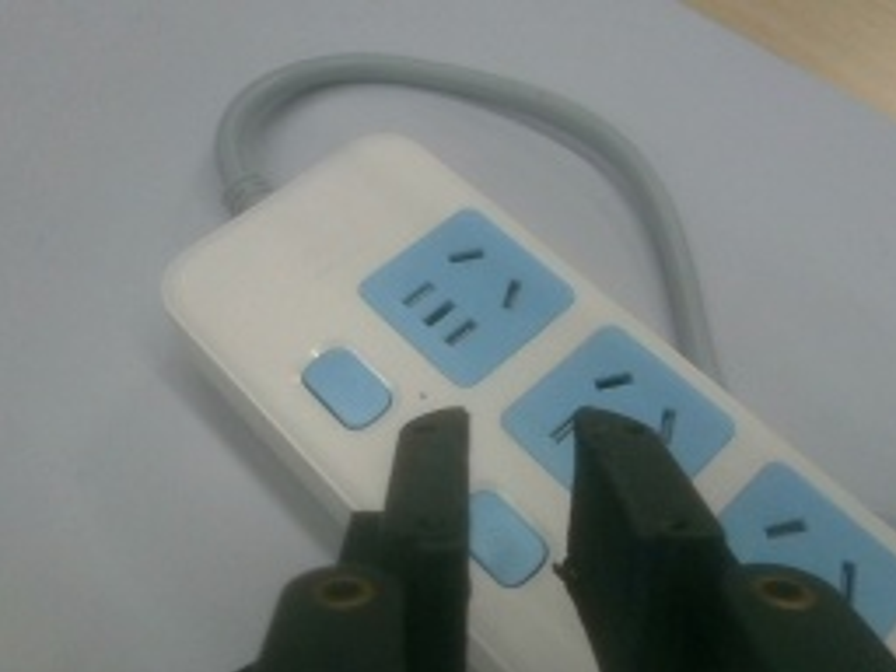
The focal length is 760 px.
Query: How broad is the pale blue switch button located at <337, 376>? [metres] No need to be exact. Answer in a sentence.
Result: The pale blue switch button located at <337, 376> measures 0.01 metres across.
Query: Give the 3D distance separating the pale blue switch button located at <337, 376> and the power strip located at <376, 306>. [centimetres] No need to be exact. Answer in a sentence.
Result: The straight-line distance between the pale blue switch button located at <337, 376> and the power strip located at <376, 306> is 2 centimetres.
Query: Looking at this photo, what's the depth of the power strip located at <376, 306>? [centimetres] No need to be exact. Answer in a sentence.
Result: The power strip located at <376, 306> lies at roughly 16 centimetres from the camera.
